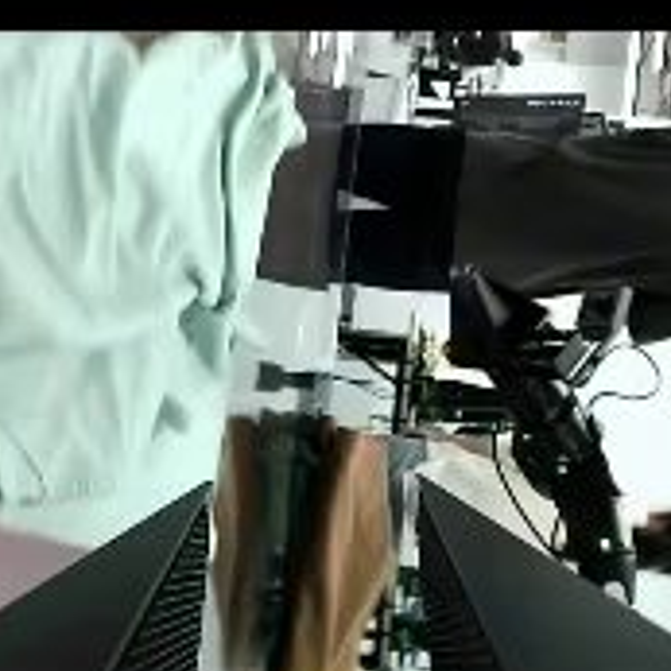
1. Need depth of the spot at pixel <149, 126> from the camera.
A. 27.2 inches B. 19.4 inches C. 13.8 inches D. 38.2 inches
B
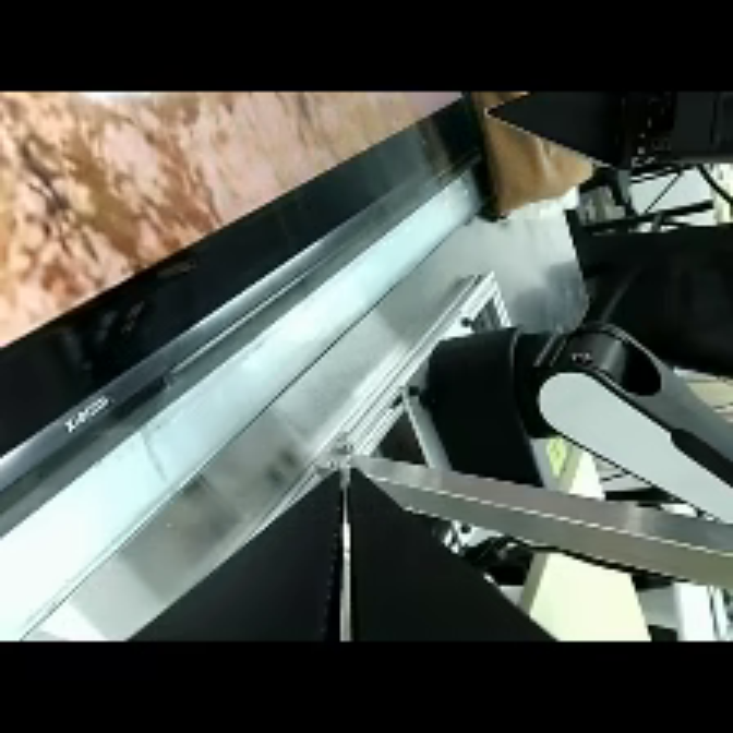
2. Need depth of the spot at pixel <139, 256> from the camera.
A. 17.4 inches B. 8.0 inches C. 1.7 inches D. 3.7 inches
A
